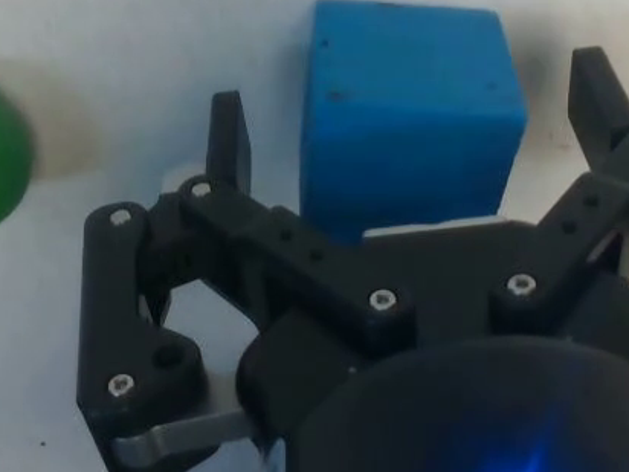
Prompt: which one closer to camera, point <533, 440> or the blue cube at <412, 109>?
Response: Point <533, 440> and the blue cube at <412, 109> differ in depth, and the closer of them is point <533, 440>.

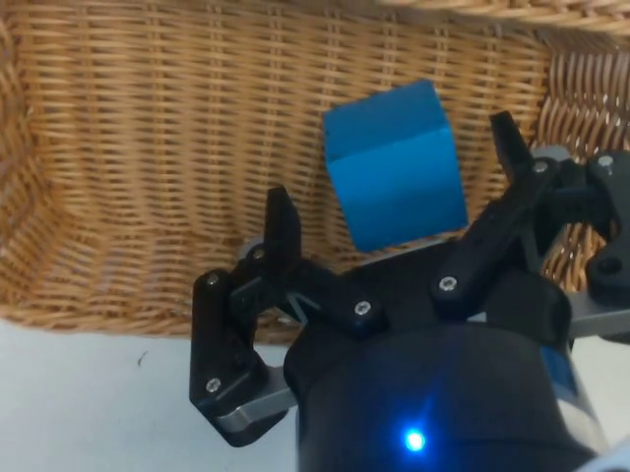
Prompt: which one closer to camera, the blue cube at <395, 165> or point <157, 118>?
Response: The blue cube at <395, 165> and point <157, 118> differ in depth, and the closer of them is the blue cube at <395, 165>.

